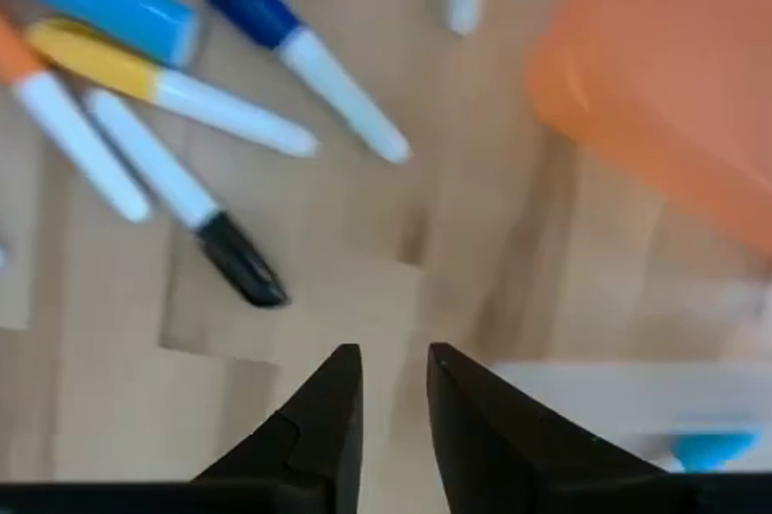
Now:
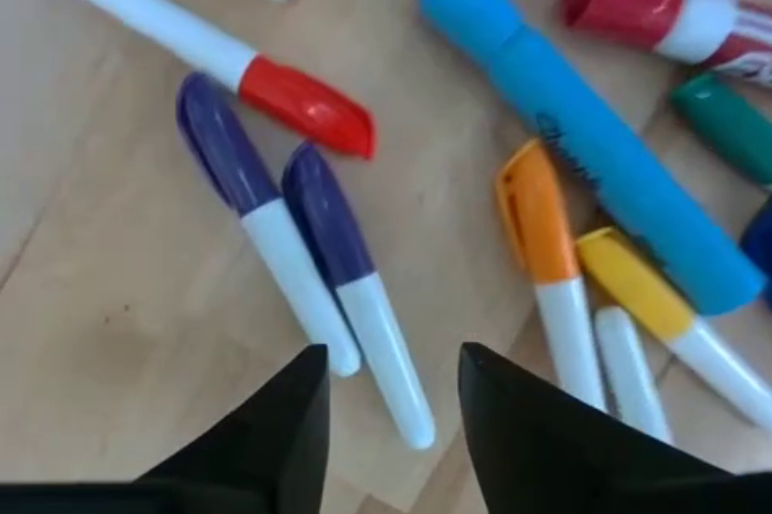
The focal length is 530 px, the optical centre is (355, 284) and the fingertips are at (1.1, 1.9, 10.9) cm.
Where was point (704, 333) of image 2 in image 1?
[175, 81]
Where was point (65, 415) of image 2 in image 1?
out of view
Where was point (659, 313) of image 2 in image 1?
[127, 79]
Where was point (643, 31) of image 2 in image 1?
out of view
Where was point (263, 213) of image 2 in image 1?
out of view
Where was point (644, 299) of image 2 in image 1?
[109, 71]
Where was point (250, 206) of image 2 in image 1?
out of view
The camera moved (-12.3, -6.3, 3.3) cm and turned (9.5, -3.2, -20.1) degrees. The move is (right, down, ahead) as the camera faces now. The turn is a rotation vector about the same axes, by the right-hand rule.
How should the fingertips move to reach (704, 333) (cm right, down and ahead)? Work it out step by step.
Match in image 1: (175, 81)
Lens distortion: small
Corrected for the turn = (175, 81) rotated by (-9.5, 3.2, 20.1) degrees = (276, 137)
Shift in x = 276 - 704 = -428 px
Pixels from centre = 276 - 355 = -79 px
Depth = (focal length · move right - pixels from centre · move ahead) / shift = (530 · (-12.3) - (-79) · 3.3) / (-428) = (-6519 - (-260.7)) / (-428) = -6258.3 / (-428) = 14.6 cm
Right of the camera ≈ 9.8 cm
Down from the camera ≈ 1.4 cm
From the fingertips = (right, down, depth) - fingertips = (9.8, 1.4, 14.6) - (1.1, 1.9, 10.9) = (8.7, -0.5, 3.7) cm
If I closed now, would that point be between the fingertips? no
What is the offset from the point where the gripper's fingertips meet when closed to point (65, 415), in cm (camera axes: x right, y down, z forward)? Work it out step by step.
Match in image 1: out of view, so can't triangulate
Estimated depth ≈ 14.4 cm
Right of the camera = (x - centre x) · depth / focal length = (65 - 355) · 14.4 / 530 = -7.9 cm
Down from the camera = (y - centre y) · depth / focal length = (415 - 284) · 14.4 / 530 = 3.6 cm
From the fingertips = (right, down, depth) - fingertips = (-7.9, 3.6, 14.4) - (1.1, 1.9, 10.9) = (-9.0, 1.7, 3.5) cm
If I closed now, would that point be between the fingertips? no
